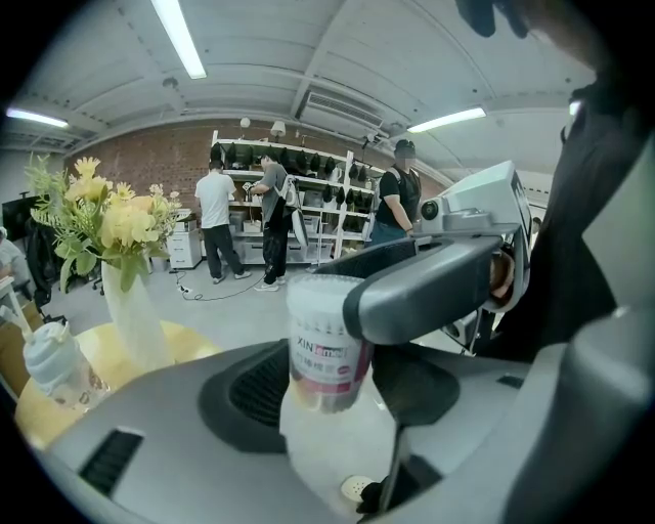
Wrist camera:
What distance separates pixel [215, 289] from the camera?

In this image, the depth of pixel [215, 289] is roughly 1.7 m.

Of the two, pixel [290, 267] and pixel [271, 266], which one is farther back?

Between pixel [290, 267] and pixel [271, 266], the more distant from the lens is pixel [290, 267].

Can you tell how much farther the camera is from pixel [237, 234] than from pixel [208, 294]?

The difference in camera distance, pixel [237, 234] minus pixel [208, 294], is 0.4 m.

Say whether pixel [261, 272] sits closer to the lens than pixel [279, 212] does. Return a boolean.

false

